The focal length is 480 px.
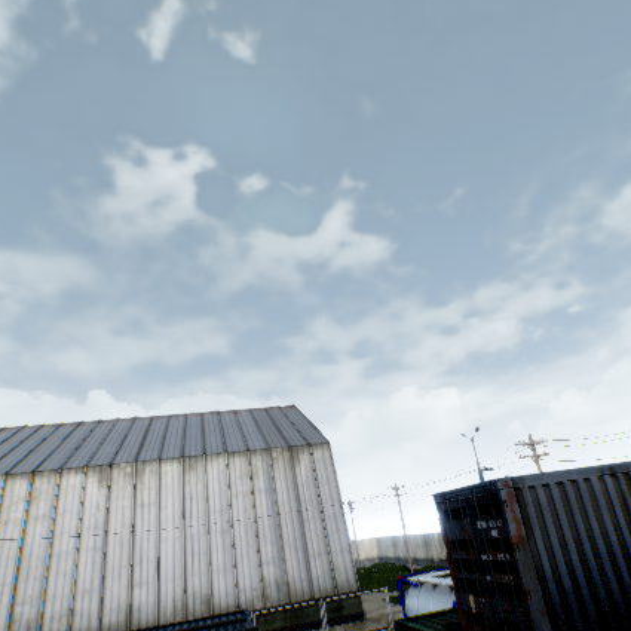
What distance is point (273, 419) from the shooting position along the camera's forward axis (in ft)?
133

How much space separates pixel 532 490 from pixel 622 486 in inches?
75.8

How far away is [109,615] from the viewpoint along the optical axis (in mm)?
24688

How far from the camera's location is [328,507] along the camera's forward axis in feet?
99.5

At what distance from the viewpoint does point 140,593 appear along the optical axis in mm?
25570

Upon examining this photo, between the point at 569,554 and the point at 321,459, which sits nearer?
the point at 569,554

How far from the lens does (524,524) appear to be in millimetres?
7843

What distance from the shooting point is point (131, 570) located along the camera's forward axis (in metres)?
26.2

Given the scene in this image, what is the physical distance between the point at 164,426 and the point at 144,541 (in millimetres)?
12494

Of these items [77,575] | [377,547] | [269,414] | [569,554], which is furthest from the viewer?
[377,547]

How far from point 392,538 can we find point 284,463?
43.0 m

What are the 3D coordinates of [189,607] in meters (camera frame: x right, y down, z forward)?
(-7.02, 16.45, 25.47)

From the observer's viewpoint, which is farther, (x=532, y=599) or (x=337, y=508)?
(x=337, y=508)

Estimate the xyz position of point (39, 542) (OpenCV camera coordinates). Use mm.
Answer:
(-15646, 13054, 26414)

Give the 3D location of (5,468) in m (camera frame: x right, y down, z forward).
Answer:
(-19.43, 9.79, 29.61)

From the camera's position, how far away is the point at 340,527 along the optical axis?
2960 cm

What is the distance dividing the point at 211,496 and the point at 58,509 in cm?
879

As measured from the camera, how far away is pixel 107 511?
28005 millimetres

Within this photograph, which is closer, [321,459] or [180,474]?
[180,474]

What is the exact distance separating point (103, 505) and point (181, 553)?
18.5 ft

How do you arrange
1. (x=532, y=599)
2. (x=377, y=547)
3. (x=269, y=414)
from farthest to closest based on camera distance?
(x=377, y=547) > (x=269, y=414) > (x=532, y=599)

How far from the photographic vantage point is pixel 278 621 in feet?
84.7

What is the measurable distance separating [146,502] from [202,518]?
11.8 feet
